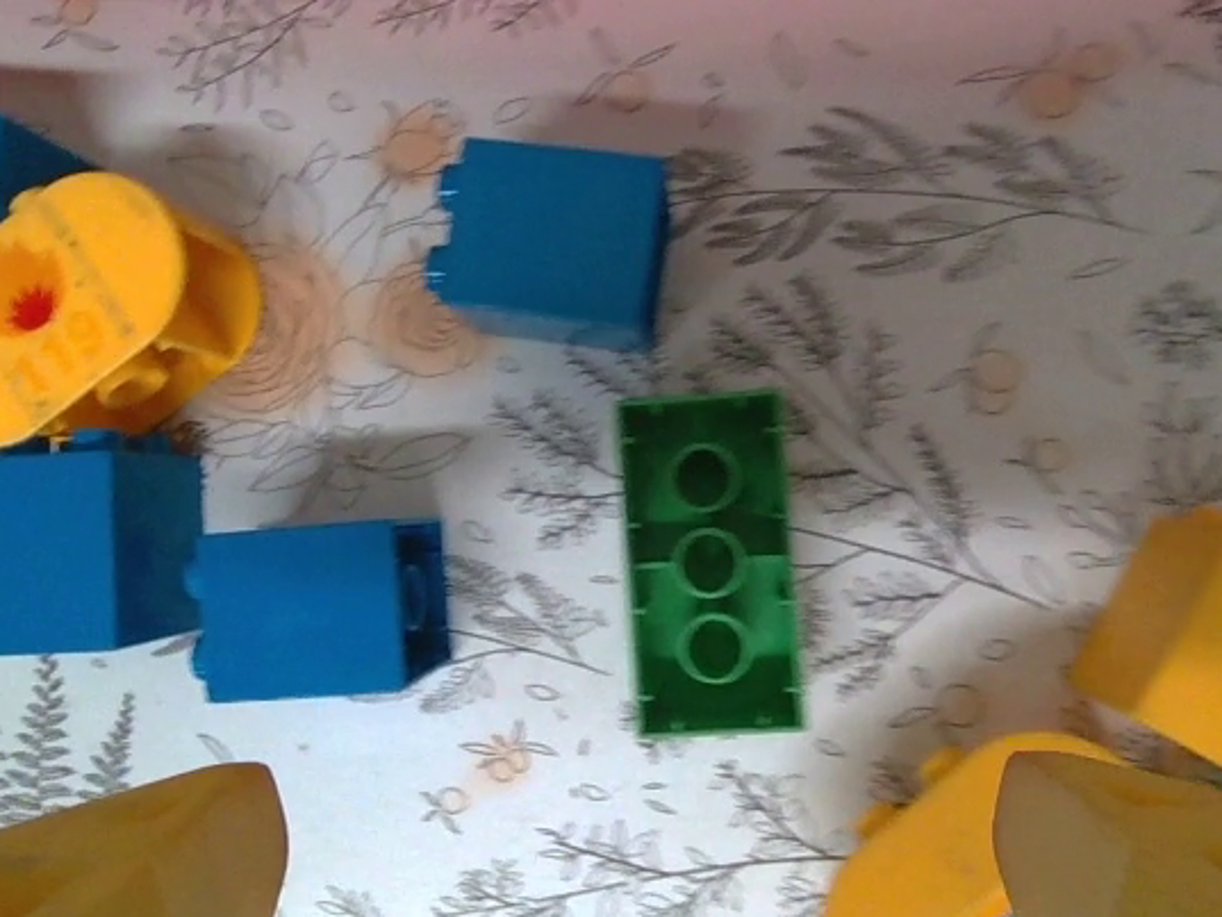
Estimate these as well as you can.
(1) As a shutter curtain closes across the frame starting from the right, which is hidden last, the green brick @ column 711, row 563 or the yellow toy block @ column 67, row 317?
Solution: the yellow toy block
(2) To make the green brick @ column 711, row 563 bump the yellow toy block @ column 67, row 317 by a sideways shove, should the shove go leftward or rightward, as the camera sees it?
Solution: leftward
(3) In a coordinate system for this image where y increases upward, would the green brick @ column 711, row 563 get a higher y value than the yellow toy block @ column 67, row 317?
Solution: no
